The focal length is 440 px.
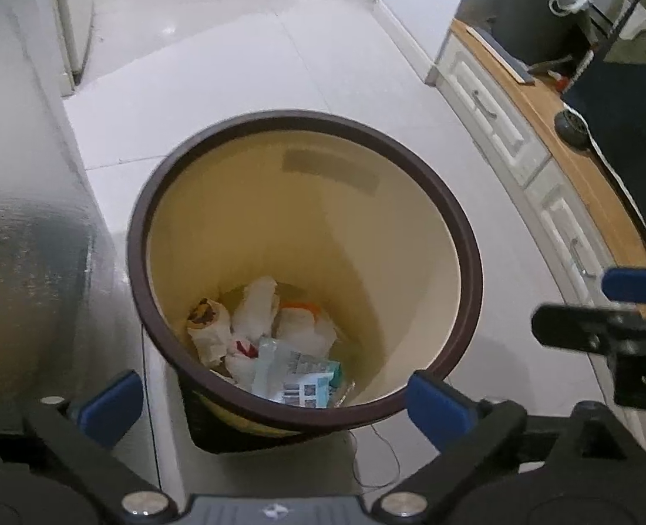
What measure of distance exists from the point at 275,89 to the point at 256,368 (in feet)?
2.978

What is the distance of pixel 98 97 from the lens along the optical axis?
3.329 feet

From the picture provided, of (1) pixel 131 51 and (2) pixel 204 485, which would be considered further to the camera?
(1) pixel 131 51

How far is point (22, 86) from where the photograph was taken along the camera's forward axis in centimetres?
26.8

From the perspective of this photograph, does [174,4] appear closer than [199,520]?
No

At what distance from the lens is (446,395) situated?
11.5 centimetres

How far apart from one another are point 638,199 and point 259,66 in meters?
1.066

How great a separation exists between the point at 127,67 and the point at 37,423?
1287 millimetres

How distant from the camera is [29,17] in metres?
0.286

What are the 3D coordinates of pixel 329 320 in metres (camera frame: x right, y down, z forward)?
(0.008, 0.068, 0.516)

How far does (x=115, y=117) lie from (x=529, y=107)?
1036mm

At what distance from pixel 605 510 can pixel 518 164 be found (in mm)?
1142

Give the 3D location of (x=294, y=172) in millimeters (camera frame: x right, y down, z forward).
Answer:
(-25, -82, 399)

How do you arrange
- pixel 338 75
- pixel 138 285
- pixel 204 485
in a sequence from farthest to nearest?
pixel 338 75 → pixel 204 485 → pixel 138 285

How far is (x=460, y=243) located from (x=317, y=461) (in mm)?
500

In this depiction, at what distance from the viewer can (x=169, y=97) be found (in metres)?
1.058

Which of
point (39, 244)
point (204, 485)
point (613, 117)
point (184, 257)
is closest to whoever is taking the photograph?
point (39, 244)

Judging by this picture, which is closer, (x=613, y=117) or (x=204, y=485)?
(x=204, y=485)

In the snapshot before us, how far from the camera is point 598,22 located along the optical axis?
3.215 feet

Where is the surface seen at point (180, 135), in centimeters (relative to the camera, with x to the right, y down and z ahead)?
(-34.0, -31.2, 99.7)

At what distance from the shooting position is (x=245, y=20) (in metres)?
1.322

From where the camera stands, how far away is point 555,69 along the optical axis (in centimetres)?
102.7

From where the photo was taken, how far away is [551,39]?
0.959 m
